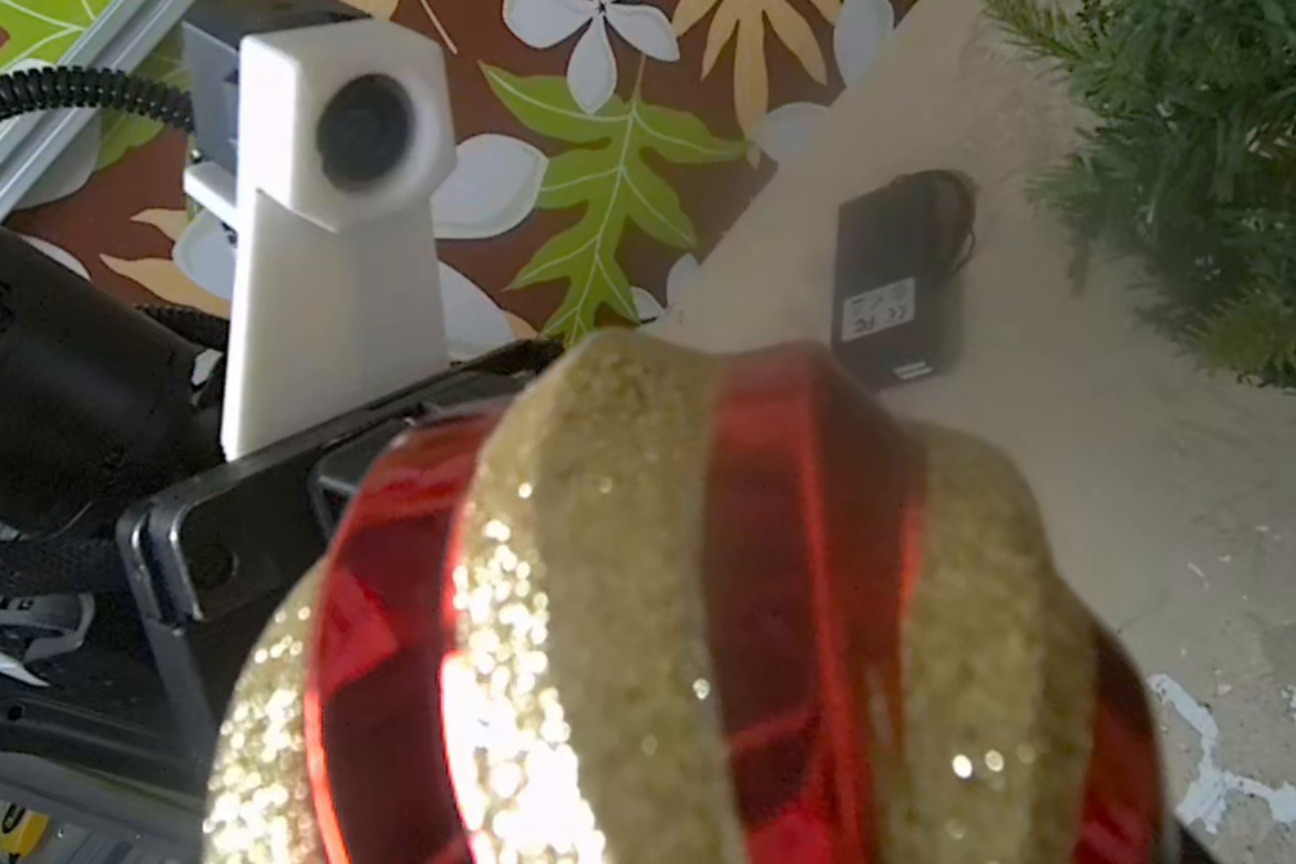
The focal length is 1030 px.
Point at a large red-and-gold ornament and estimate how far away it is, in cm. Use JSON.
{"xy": [688, 843], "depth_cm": 5.9}
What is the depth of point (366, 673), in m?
0.069
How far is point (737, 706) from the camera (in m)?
0.063
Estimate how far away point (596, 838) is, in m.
0.059
